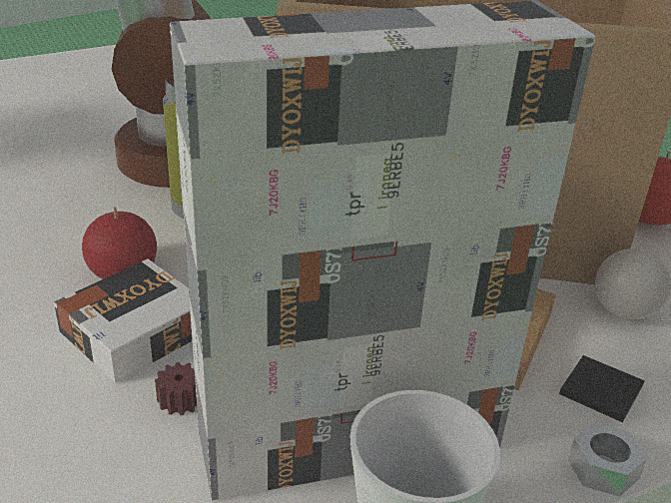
<question>Can you estimate how far point <454, 175> is from the gear at <177, 388>, in m? Round it. Format: JSON</question>
<answer>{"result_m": 0.25}</answer>
<question>I want to know how far the tile at <602, 388> is from the box at <127, 318>. Use m. Round it. Format: JSON</question>
<answer>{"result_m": 0.35}</answer>
<question>Looking at this photo, is the ball at <633, 283> farther from the camera than the gear at <177, 388>? Format: JSON</question>
<answer>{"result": true}</answer>
<question>Work out whether the box at <127, 318> or point <273, 377> is the more distant one. Format: JSON</question>
<answer>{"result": "box at <127, 318>"}</answer>
<question>Straight-line distance, point <203, 304> to the ball at <633, 283>, in m? Round it. Format: JSON</question>
<answer>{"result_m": 0.37}</answer>
<question>How far is point <263, 362> from where the picture was taken, in m? Round it. Format: JSON</question>
<answer>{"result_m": 0.44}</answer>
<question>Quick one: depth of point <454, 175>, in m? Round it. Format: JSON</question>
<answer>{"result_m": 0.40}</answer>
